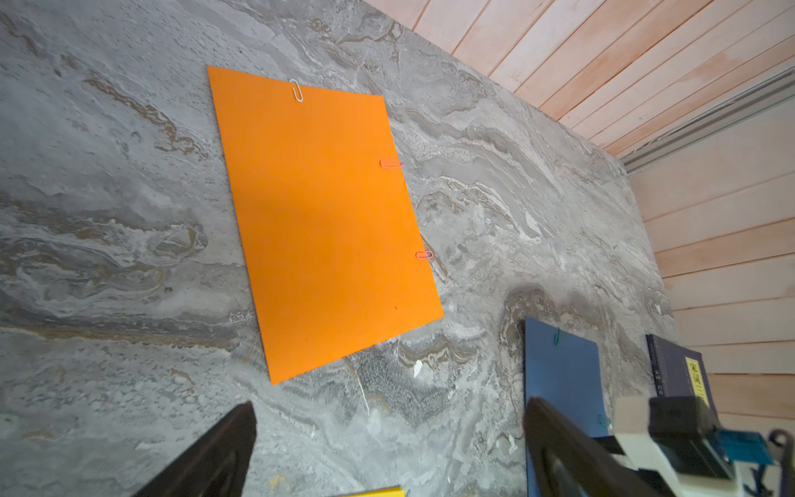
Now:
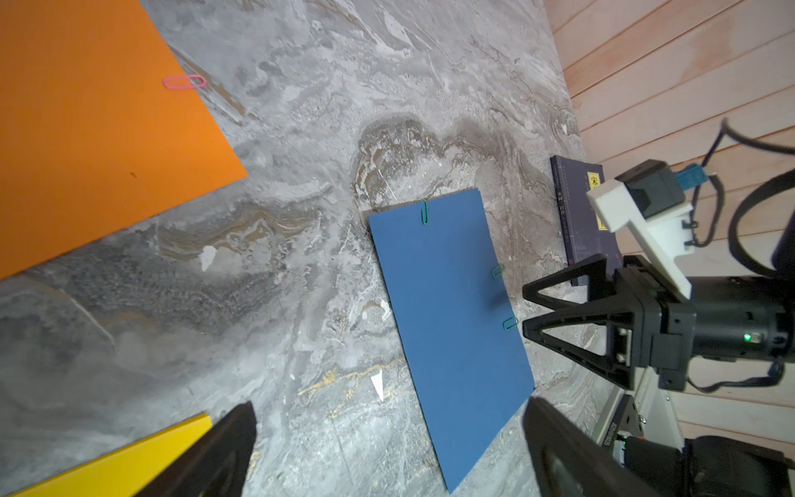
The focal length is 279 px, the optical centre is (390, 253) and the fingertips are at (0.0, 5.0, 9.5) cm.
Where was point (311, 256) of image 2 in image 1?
[470, 383]
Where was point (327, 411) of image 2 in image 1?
out of view
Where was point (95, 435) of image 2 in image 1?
[350, 477]
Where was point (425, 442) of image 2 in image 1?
out of view
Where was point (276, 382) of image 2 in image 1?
[439, 480]
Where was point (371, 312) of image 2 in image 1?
[502, 442]
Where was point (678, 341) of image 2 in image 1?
out of view
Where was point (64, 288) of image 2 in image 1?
[356, 370]
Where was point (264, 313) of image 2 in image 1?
[439, 420]
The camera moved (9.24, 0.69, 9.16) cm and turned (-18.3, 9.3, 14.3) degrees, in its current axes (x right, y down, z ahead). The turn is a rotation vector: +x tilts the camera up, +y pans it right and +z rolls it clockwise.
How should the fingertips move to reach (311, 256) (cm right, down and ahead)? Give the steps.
Match in image 1: (470, 383)
Lens distortion: small
Corrected for the turn = (470, 383) rotated by (18.3, -9.3, -14.3) degrees = (434, 268)
Shift in x = 434 - 311 = 123 px
Pixels from centre = 434 - 390 = 44 px
Depth = (focal length * move right - pixels from centre * move ahead) / shift = (279 * 9.24 - 44 * 9.16) / 123 = (2577.96 - 403.04) / 123 = 2174.92 / 123 = 17.7 cm
Right of the camera = (x - centre x) * depth / focal length = (311 - 390) * 17.7 / 279 = -5.0 cm
Down from the camera = (y - centre y) * depth / focal length = (256 - 253) * 17.7 / 279 = 0.2 cm
Offset = (right, down, depth) - fingertips = (-5.0, 0.2, 17.7) - (0.0, 5.0, 9.5) = (-5.0, -4.8, 8.2) cm
Between the fingers? no
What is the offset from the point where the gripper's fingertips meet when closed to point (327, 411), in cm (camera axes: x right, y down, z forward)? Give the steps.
Match in image 1: out of view, so can't triangulate
Depth by eye ~ 17.0 cm
Right of the camera ~ -3.8 cm
Down from the camera ~ 9.0 cm
Offset = (right, down, depth) - fingertips = (-3.8, 9.0, 17.0) - (0.0, 5.0, 9.5) = (-3.8, 4.0, 7.5) cm
Between the fingers? no
